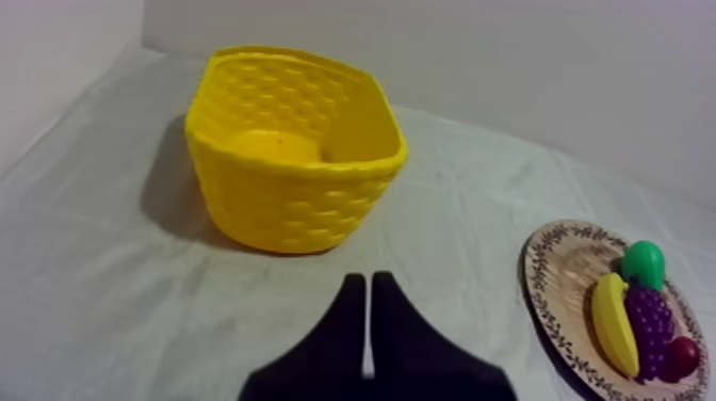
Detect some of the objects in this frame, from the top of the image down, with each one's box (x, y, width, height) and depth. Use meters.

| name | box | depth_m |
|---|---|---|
| yellow basket | [185, 47, 222, 207] | 0.502 |
| round decorated plate | [524, 221, 186, 180] | 0.471 |
| green toy fruit | [621, 241, 44, 51] | 0.446 |
| yellow toy banana | [591, 273, 48, 103] | 0.362 |
| purple toy grapes | [624, 283, 50, 97] | 0.364 |
| red toy fruit | [662, 337, 38, 45] | 0.339 |

